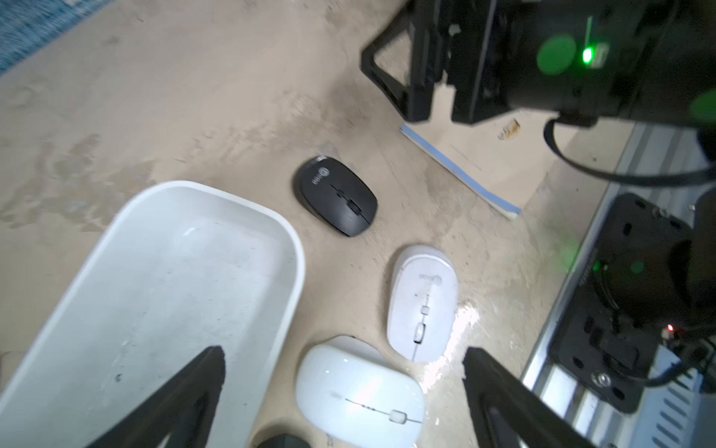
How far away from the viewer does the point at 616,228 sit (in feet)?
0.857

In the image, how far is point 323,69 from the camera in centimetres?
31.4

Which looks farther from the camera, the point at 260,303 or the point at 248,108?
the point at 248,108

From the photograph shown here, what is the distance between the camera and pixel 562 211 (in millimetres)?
266

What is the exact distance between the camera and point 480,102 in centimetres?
14.1

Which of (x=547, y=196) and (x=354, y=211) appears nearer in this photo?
(x=354, y=211)

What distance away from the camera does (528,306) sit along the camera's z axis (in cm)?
23.7

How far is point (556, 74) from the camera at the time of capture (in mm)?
122

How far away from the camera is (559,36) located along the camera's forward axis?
116 millimetres

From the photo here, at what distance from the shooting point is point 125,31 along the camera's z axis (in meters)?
0.327

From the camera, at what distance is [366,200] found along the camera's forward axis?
0.780ft

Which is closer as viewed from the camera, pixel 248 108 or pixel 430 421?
pixel 430 421

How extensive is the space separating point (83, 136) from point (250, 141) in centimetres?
18.7

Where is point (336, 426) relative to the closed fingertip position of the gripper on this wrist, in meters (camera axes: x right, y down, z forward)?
(-0.007, 0.105, 0.104)

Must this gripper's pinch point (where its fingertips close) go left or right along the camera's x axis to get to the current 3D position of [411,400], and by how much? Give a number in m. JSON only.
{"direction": "right", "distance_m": 0.054}

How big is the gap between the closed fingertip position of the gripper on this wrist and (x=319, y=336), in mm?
142

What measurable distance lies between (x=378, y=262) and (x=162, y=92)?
315 mm

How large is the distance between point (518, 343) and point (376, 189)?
189 mm

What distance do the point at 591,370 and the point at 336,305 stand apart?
0.227 m

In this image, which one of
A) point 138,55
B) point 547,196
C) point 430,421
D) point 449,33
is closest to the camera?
point 449,33

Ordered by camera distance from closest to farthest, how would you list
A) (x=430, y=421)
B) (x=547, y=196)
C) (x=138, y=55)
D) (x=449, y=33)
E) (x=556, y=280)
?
(x=449, y=33)
(x=430, y=421)
(x=556, y=280)
(x=547, y=196)
(x=138, y=55)

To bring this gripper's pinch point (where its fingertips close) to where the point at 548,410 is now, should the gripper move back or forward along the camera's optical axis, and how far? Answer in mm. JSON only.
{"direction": "back", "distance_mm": 30}

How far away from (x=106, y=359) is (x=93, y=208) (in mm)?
141

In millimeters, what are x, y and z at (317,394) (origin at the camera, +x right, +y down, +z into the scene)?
(-23, 136, 205)

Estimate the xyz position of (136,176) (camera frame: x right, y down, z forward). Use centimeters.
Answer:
(-22.4, -4.1, 26.8)

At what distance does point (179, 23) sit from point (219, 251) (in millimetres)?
302

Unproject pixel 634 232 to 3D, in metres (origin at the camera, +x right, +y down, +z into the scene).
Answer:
(0.300, 0.015, 0.259)
